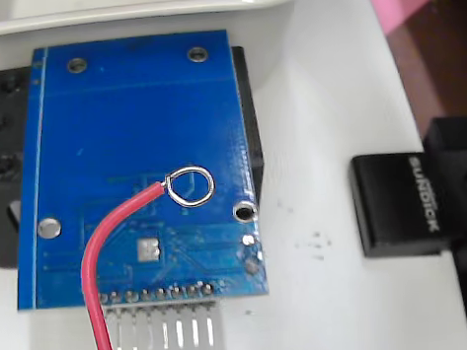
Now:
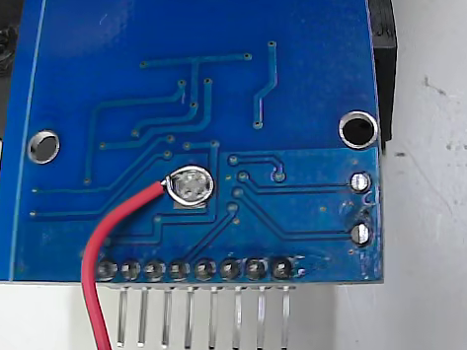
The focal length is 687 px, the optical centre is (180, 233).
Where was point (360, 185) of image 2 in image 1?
[248, 242]
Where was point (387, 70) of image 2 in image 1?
[259, 179]
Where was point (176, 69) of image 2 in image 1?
[132, 181]
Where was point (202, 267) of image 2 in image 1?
[161, 291]
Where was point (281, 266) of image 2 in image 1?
[208, 288]
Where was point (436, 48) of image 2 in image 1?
[286, 178]
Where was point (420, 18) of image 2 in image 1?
[274, 158]
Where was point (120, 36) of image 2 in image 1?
[94, 161]
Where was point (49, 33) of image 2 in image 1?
[45, 157]
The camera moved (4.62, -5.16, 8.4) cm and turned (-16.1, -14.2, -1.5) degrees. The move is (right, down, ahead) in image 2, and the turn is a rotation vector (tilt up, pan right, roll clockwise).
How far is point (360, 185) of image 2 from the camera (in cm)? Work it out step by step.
Match in image 1: (248, 242)
Lens distortion: too large to triangulate
Depth ≈ 13.7 cm
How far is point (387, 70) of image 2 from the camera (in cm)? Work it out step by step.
Match in image 1: (259, 179)
Lens distortion: too large to triangulate
Depth ≈ 15.8 cm
